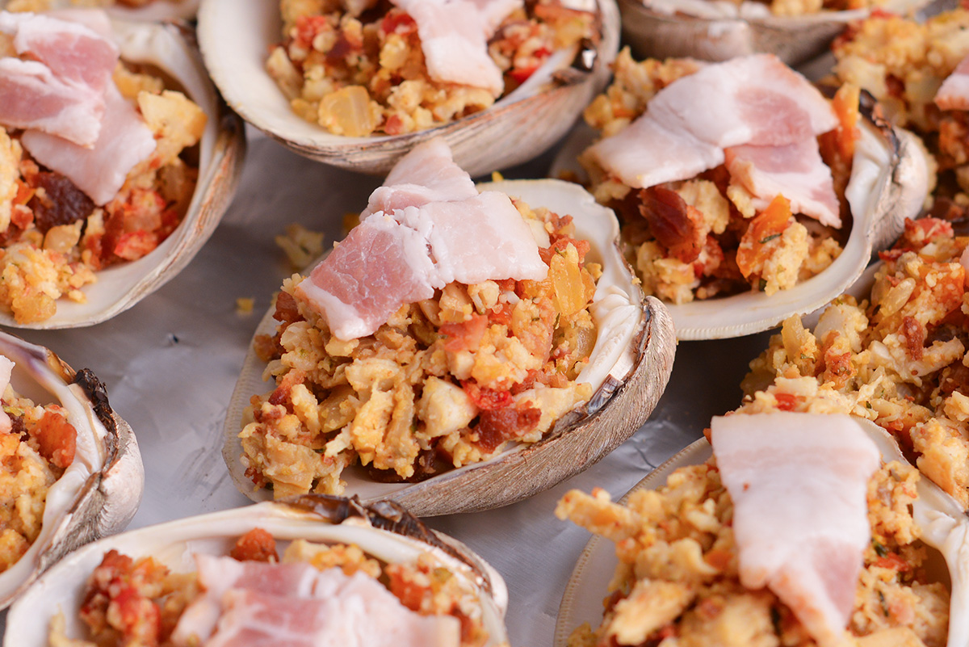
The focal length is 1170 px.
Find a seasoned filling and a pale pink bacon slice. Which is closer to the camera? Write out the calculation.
Seasoned filling: at (425, 375), depth ~ 19.7 cm
Pale pink bacon slice: at (723, 126), depth ~ 22.3 cm
Depths: 19.7 < 22.3
Answer: seasoned filling
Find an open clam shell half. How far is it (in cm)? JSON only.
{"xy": [572, 436], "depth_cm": 19.9}
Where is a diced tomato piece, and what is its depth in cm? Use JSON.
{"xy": [762, 234], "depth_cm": 22.0}
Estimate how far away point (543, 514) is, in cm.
23.1
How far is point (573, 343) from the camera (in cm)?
20.7
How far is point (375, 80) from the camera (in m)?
0.235
